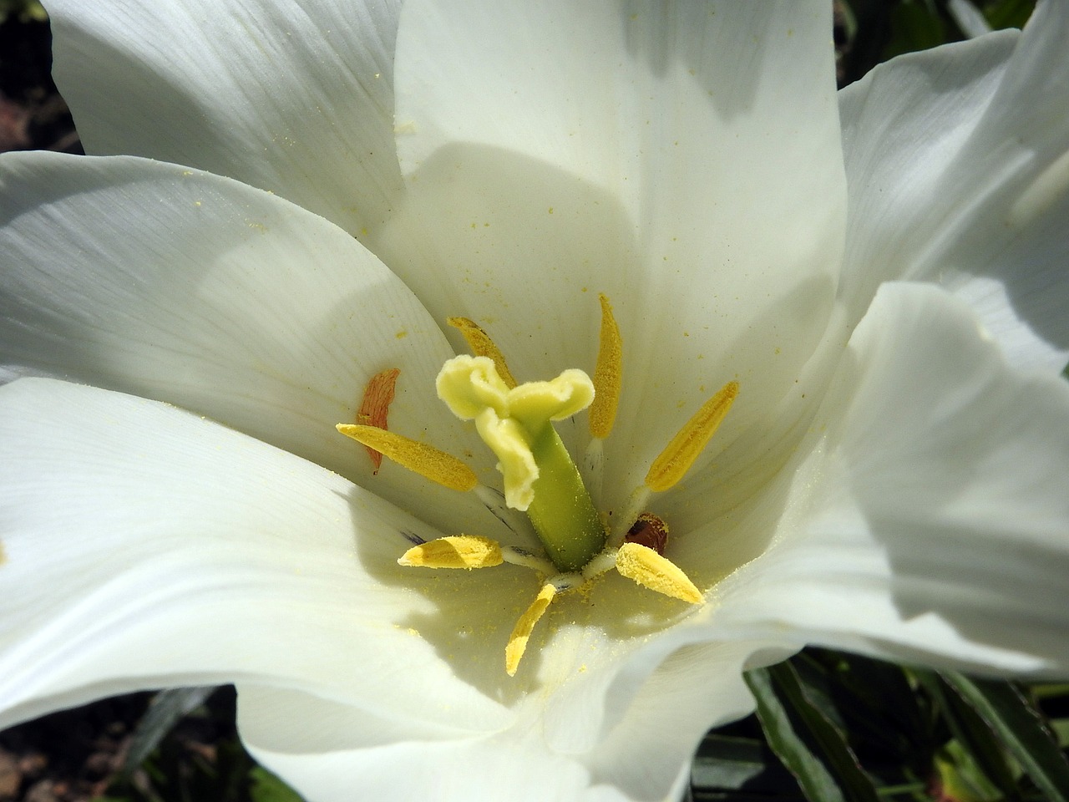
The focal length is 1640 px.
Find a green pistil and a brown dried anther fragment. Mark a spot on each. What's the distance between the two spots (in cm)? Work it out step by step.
Green pistil: pixel (530, 450), depth ~ 16.4 cm
Brown dried anther fragment: pixel (377, 407), depth ~ 17.5 cm
Gap in the image plane ~ 1.7 cm
Depth gap = 17.5 - 16.4 = 1.1 cm
Distance = sqrt(gap in the image plane**2 + depth gap**2) = sqrt(1.7**2 + 1.1**2) = 2.0 cm
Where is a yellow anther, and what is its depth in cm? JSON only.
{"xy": [606, 374], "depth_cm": 17.2}
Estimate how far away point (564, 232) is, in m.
0.17
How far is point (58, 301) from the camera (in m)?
0.16
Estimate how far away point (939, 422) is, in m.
0.13
